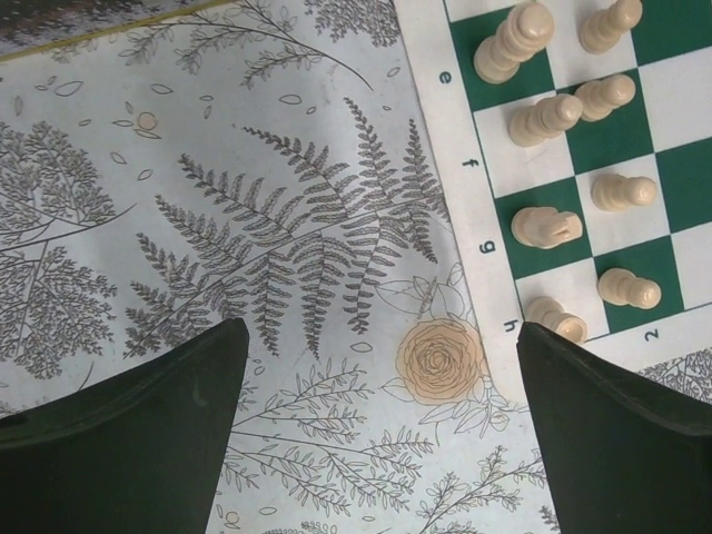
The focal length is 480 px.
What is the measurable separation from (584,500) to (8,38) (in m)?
0.234

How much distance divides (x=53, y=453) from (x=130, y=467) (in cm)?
2.1

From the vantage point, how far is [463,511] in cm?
22.3

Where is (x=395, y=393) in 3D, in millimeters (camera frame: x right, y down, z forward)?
(18, 57, 215)

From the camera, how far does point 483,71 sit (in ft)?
0.622

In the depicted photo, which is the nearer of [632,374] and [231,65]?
[632,374]

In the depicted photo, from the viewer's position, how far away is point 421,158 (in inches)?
7.90

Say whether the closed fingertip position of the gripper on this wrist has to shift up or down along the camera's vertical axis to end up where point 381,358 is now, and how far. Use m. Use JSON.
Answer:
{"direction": "down", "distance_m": 0.021}

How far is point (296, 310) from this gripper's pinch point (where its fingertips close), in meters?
0.071

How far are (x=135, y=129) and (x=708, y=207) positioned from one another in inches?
9.78

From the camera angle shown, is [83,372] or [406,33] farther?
[83,372]

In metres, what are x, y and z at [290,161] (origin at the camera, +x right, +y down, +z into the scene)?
(-0.027, -0.044, 0.202)

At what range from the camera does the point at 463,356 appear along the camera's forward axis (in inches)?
8.36

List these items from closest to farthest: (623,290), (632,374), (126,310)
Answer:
1. (632,374)
2. (623,290)
3. (126,310)

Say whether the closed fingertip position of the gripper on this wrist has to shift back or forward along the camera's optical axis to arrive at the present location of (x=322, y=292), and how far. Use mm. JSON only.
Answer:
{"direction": "forward", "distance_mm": 60}

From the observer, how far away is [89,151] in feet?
0.662

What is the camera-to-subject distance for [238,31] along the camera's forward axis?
0.195 metres

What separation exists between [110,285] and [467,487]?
0.184 metres

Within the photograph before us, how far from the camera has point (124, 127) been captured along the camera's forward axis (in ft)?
0.658

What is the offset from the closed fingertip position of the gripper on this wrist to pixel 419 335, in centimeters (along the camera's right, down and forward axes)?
(1.9, 1.0, 6.2)

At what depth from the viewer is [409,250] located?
0.206 meters

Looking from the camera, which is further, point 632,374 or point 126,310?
point 126,310

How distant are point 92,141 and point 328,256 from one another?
10.6 cm

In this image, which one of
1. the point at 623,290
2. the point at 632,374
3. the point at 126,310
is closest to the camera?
the point at 632,374

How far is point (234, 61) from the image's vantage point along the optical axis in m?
0.197

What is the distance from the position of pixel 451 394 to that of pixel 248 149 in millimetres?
138

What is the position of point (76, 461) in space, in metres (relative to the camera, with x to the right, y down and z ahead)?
(-0.040, 0.028, 0.070)
